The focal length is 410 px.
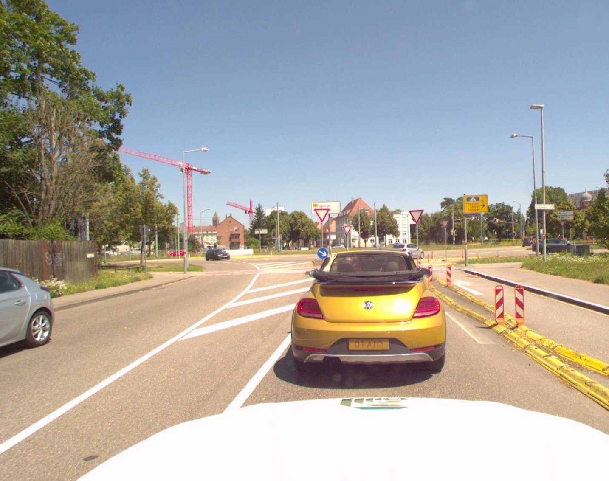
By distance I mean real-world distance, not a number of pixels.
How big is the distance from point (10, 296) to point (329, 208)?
15631 mm

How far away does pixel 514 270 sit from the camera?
18.0m

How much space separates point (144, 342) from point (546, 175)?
19456 mm

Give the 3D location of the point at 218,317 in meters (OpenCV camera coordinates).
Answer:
(-1.81, 1.71, 9.70)

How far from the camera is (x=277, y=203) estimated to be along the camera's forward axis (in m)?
72.6

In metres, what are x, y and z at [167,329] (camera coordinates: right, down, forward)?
(-2.57, 1.71, 8.57)

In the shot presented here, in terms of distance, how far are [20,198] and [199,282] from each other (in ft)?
26.5

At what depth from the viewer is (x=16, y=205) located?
20540 millimetres

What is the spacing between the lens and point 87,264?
1955 centimetres

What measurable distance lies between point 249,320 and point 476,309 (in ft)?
16.4

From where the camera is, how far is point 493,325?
677 cm

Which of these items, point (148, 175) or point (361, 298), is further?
point (148, 175)

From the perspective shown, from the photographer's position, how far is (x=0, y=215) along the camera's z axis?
58.8 ft

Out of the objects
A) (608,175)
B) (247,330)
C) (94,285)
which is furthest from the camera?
(608,175)

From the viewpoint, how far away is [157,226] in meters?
39.8

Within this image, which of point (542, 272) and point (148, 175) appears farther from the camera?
point (148, 175)

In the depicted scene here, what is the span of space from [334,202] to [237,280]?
833 cm

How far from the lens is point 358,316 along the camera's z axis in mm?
4321

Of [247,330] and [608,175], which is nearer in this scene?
[247,330]

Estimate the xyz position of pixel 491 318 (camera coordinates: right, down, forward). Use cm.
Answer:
(355, 145, 731)

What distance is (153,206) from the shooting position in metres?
37.9

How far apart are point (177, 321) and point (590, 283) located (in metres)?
11.7

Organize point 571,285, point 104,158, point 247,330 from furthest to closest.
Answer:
1. point 104,158
2. point 571,285
3. point 247,330
